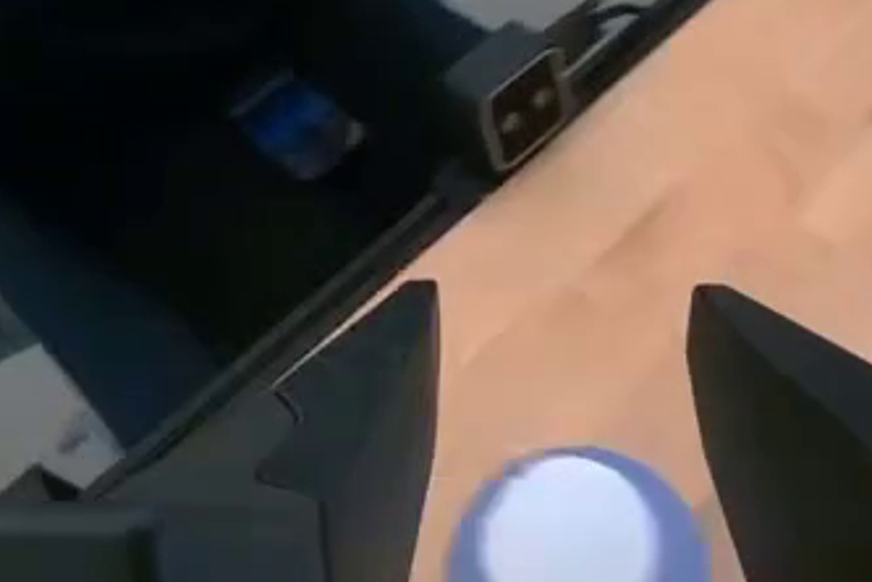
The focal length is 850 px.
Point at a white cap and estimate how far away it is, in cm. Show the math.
Pixel: (569, 528)
Opposite edges: (480, 553), (658, 553)
Apparent span = 658 − 480 = 178 px
True span ≈ 2.7 cm
Depth = focal length × true span ÷ apparent span = 850 × 2.7 ÷ 178 = 12.9 cm
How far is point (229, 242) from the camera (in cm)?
63.4
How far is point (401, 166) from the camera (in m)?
0.672
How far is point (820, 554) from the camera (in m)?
0.073
